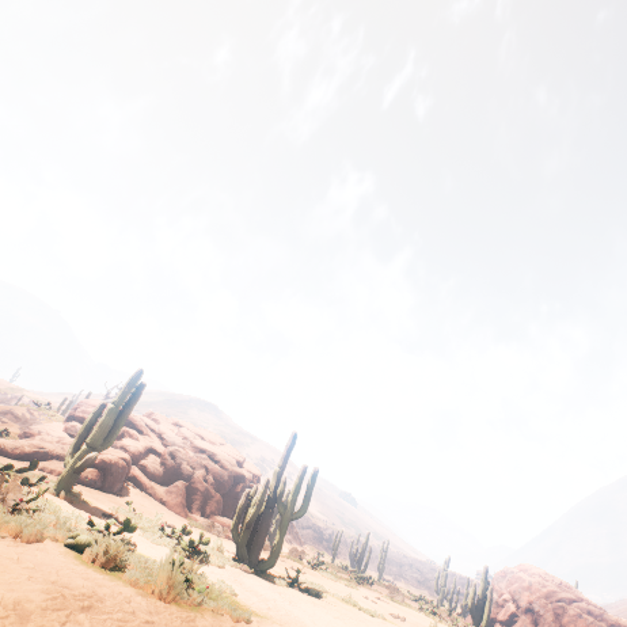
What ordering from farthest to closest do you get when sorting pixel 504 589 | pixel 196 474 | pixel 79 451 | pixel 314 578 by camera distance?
1. pixel 504 589
2. pixel 196 474
3. pixel 314 578
4. pixel 79 451

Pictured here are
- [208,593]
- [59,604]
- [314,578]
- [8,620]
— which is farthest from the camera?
[314,578]

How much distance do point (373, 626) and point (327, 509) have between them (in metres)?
75.5

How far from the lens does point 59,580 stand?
15.5 ft

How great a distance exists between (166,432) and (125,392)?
15.0 m

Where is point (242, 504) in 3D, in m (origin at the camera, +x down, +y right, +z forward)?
(5.45, -2.00, 12.60)

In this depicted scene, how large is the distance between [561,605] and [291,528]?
23661mm

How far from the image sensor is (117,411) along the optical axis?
1187cm

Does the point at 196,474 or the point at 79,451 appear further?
the point at 196,474

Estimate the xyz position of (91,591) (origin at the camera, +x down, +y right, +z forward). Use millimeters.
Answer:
(2965, -2350, 4798)

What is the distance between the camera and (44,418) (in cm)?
2459

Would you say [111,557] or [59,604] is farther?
[111,557]

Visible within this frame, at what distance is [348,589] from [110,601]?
16157 mm

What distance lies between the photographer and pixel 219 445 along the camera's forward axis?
28.7 meters

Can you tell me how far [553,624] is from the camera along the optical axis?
86.1 feet

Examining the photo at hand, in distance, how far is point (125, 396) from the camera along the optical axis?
12048 millimetres

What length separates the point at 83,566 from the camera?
5.62m

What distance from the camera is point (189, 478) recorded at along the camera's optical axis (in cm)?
2272

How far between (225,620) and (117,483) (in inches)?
548

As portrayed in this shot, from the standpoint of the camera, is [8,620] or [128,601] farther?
[128,601]

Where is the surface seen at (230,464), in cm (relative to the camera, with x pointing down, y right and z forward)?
(834, -451, 2418)

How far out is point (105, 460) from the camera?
56.7 feet

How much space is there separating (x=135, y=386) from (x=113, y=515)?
3.25 m
